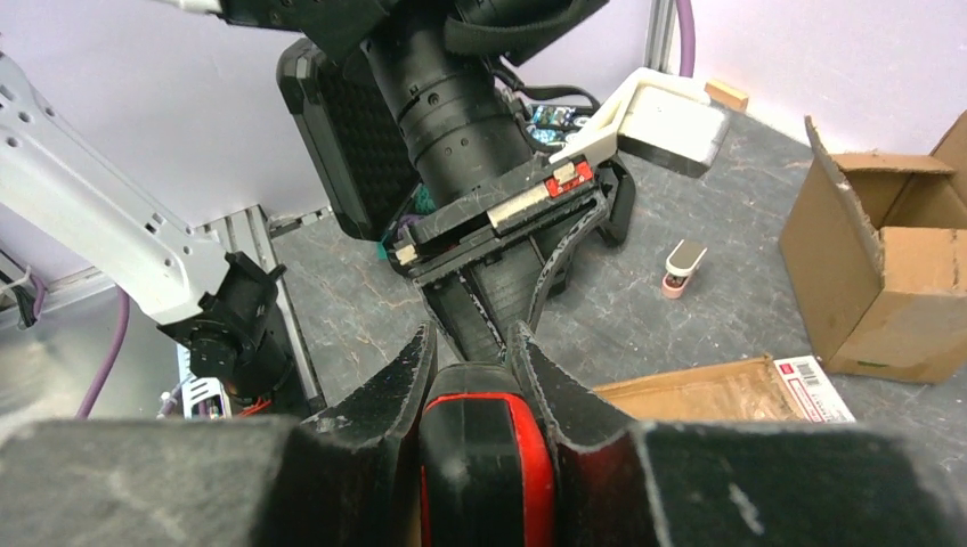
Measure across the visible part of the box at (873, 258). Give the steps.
Actual size ≈ 20.2 cm
Endpoints: (873, 152), (873, 375)
Size in pixels = 375 - 152 = 223 px
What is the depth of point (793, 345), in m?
0.470
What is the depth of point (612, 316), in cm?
51.7
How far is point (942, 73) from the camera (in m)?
0.537
